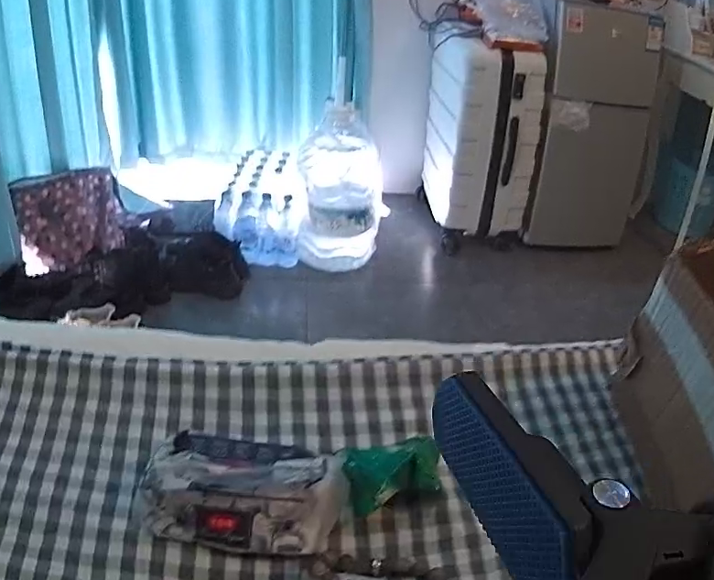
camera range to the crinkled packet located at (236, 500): 32 cm.
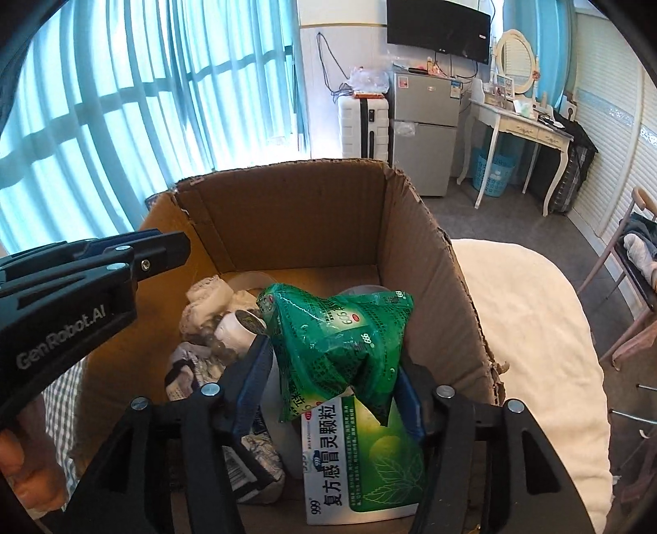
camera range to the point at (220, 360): 17 cm.
